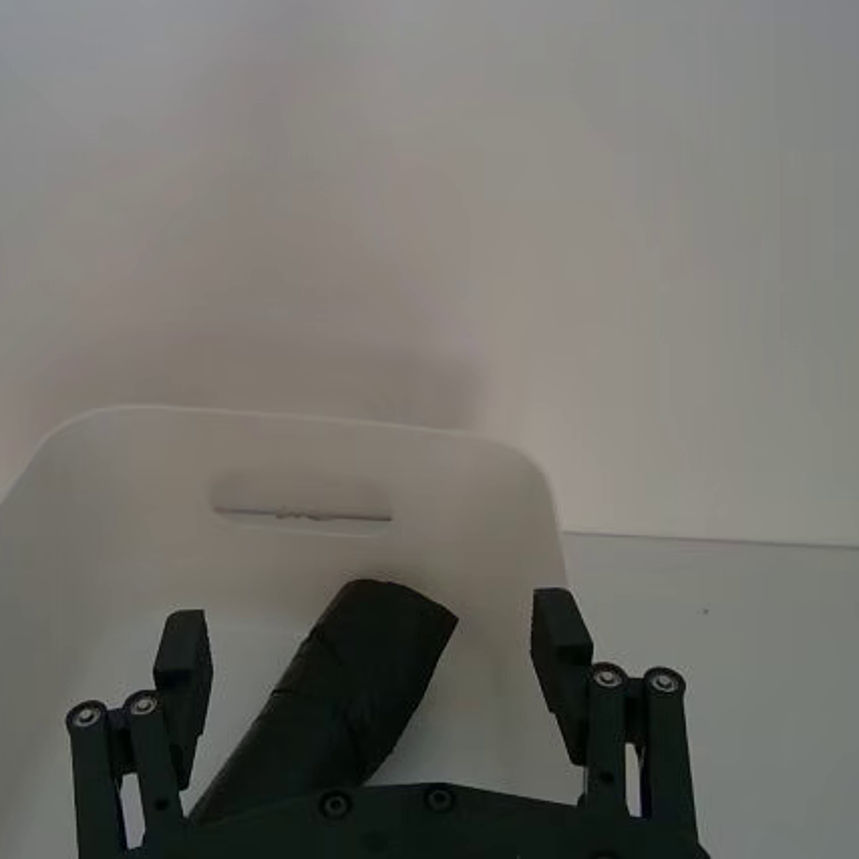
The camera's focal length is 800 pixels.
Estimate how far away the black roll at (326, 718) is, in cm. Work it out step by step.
Real size: about 4.8 cm
Endpoints: (278, 687), (386, 757)
Size in pixels = sqrt((386 - 278)^2 + (757 - 687)^2) = 129 px
Distance from the camera = focal length * real size / size in pixels = 800 * 4.8 / 129 = 29.8 cm
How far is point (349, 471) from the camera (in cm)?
33.5
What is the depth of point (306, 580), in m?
0.366
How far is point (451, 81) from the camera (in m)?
0.315
